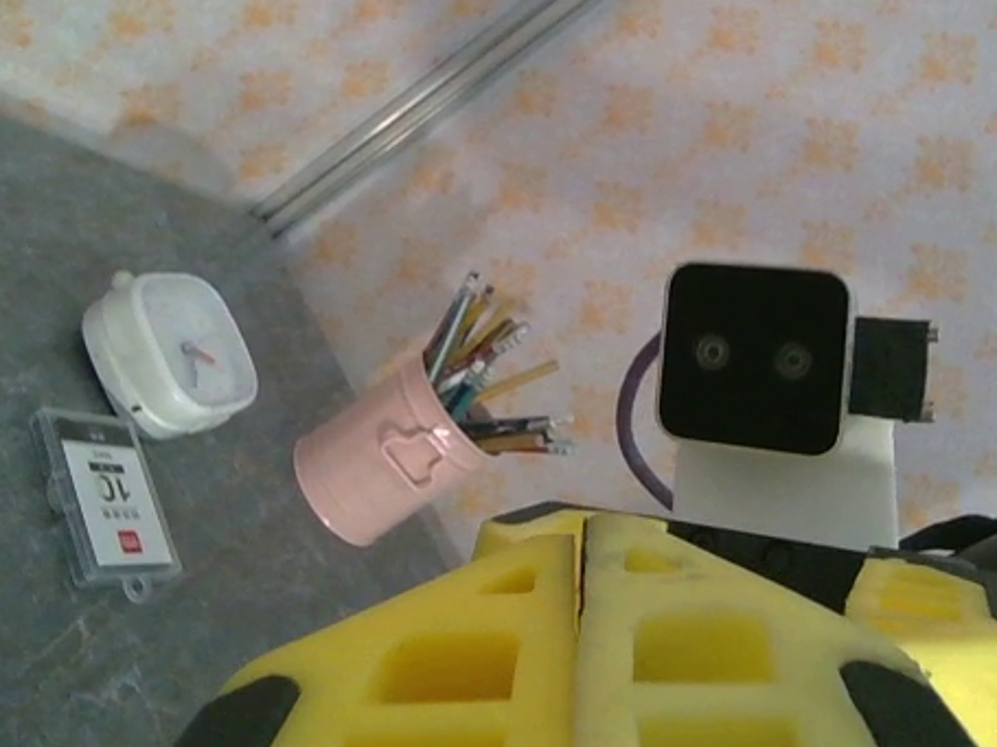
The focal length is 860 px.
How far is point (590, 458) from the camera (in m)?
0.748
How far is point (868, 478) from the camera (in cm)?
18.9
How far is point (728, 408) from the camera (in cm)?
19.5
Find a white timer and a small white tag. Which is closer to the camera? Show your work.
White timer: pixel (167, 353), depth ≈ 47.2 cm
Small white tag: pixel (106, 498), depth ≈ 40.8 cm
Compare the depths: 40.8 < 47.2
Closer: small white tag
